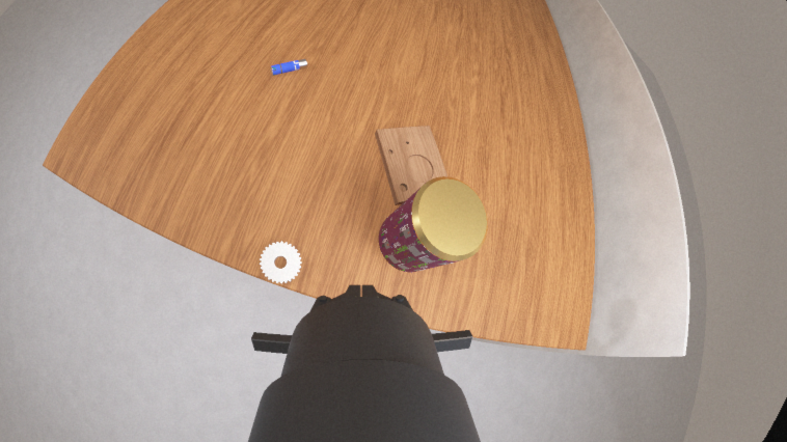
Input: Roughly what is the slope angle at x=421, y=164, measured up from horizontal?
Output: 1 degree.
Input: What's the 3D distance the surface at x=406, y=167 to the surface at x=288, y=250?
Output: 17 centimetres.
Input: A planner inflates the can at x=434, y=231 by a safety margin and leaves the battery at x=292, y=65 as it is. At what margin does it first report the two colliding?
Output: 24 centimetres.
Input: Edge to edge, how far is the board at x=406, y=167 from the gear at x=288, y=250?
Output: 13 centimetres.
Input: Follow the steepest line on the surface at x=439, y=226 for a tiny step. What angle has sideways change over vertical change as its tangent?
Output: 90 degrees.
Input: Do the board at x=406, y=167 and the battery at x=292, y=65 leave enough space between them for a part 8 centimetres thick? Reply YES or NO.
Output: YES.
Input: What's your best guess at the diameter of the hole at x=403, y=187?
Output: 1 centimetre.
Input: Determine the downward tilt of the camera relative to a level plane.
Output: 67 degrees.
